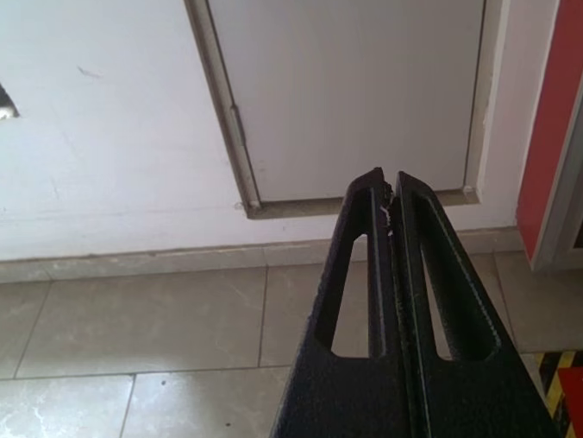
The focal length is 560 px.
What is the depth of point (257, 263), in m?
1.515
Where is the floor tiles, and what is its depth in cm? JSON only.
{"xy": [45, 388], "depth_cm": 134.1}
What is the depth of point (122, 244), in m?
1.479
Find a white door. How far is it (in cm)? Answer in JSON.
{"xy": [339, 44], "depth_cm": 109.6}
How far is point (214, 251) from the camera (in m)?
1.483
